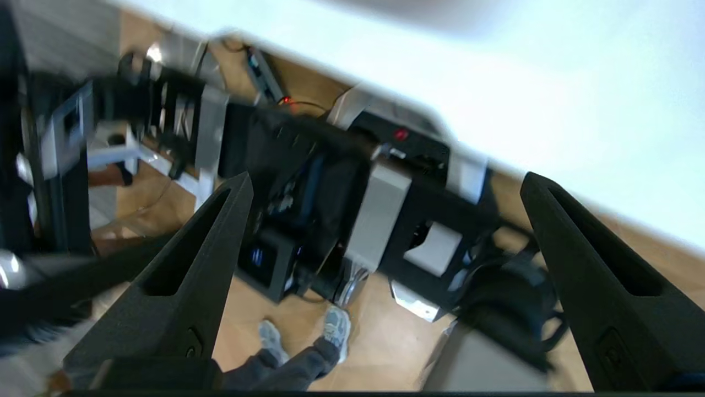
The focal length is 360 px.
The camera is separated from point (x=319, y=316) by 58.3 centimetres.
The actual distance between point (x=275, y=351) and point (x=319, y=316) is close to 13.5 centimetres.
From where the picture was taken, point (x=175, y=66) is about 60.2 centimetres away.
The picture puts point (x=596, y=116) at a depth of 36.9 centimetres.
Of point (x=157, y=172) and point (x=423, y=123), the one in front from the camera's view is point (x=423, y=123).
